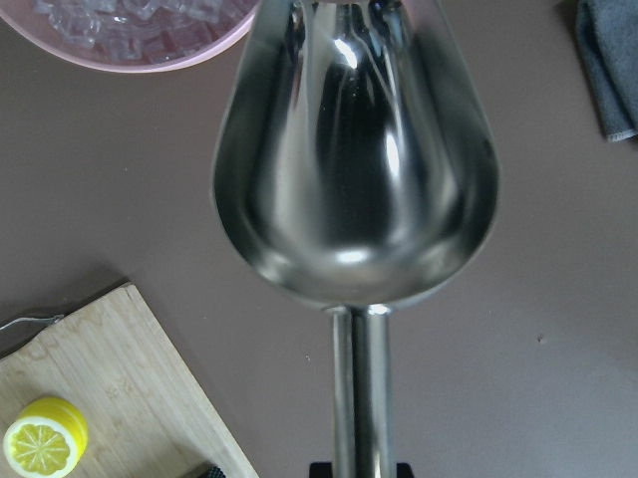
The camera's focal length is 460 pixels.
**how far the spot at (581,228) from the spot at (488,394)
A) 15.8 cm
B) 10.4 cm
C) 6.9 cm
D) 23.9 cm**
A)

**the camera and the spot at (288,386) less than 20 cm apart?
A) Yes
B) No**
B)

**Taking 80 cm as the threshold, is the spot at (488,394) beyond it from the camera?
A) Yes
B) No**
B)

